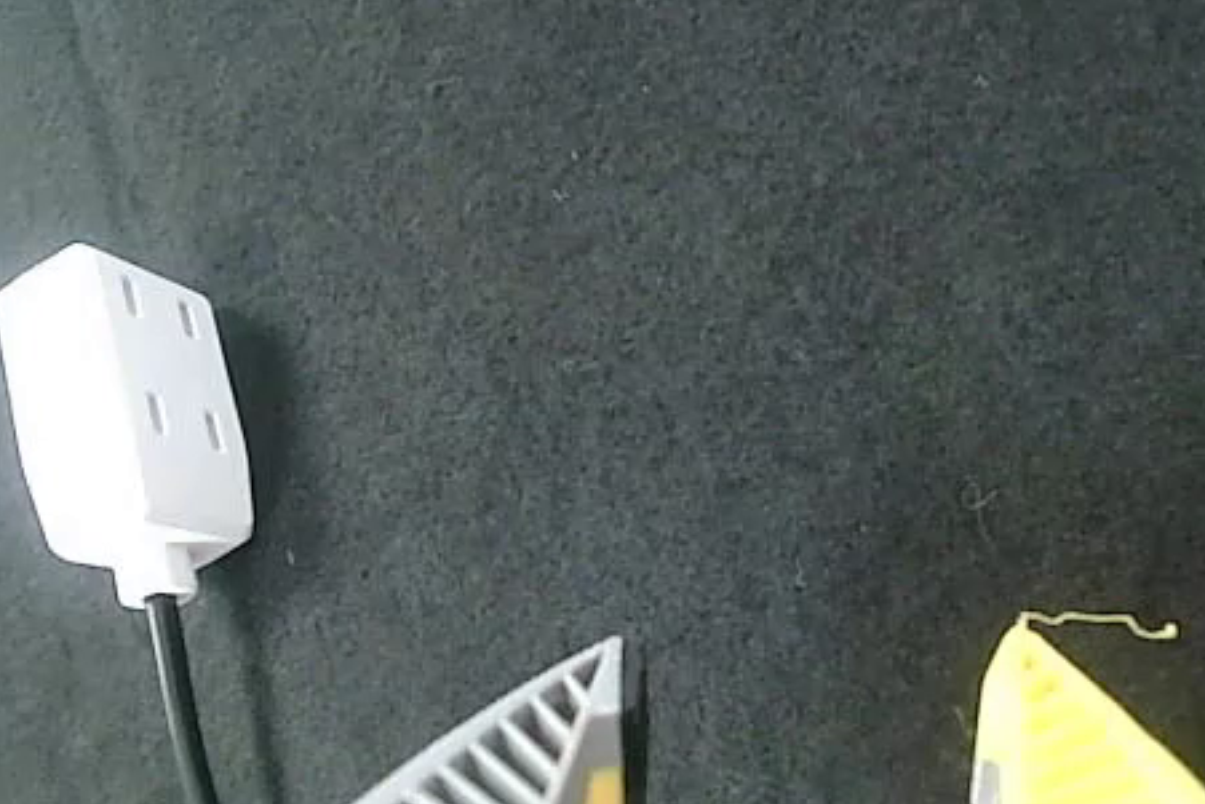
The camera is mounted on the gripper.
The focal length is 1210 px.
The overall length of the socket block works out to 6 cm.
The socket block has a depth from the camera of 19 cm.
